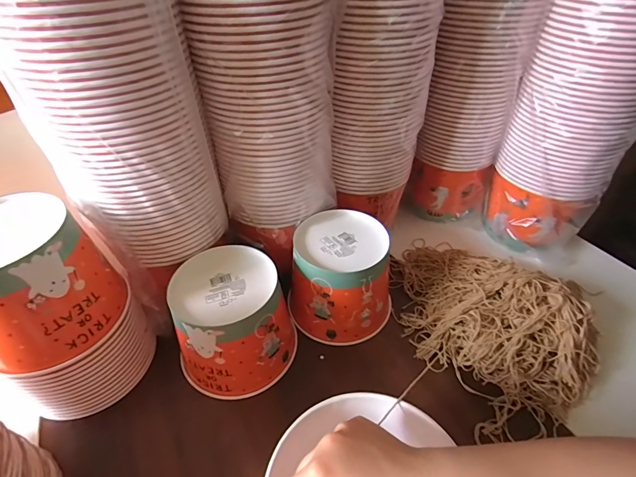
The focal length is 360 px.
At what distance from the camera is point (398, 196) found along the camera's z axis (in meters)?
0.612

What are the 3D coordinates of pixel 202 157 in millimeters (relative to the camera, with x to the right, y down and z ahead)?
(-133, -94, 411)

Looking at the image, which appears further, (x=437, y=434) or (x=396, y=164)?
(x=396, y=164)

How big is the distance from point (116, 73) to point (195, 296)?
0.802 feet

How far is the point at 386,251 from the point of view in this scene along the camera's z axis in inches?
18.37

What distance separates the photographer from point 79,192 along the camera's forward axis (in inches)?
14.95

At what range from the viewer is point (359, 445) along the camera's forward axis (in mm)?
252

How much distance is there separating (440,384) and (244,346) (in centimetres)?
25.9

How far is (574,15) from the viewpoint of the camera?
1.422 feet

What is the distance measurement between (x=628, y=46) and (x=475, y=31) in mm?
173

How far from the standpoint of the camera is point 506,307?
1.532 feet

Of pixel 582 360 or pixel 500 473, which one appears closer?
pixel 500 473

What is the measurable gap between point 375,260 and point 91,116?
339 mm

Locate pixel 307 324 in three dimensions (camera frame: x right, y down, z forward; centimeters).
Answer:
(-1.5, 12.6, 52.1)

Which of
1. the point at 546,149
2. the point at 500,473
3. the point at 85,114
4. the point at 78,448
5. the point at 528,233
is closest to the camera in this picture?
the point at 500,473

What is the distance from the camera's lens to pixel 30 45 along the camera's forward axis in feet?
0.937

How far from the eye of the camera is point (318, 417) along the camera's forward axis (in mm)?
320

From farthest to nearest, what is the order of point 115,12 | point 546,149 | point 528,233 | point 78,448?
point 528,233
point 546,149
point 78,448
point 115,12

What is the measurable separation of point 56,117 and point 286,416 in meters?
0.410

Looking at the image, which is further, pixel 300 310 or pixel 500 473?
pixel 300 310

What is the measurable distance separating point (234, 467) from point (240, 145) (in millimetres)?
369

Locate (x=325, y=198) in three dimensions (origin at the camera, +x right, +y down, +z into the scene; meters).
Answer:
(0.010, -0.057, 0.509)

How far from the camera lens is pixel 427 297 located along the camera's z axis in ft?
1.856
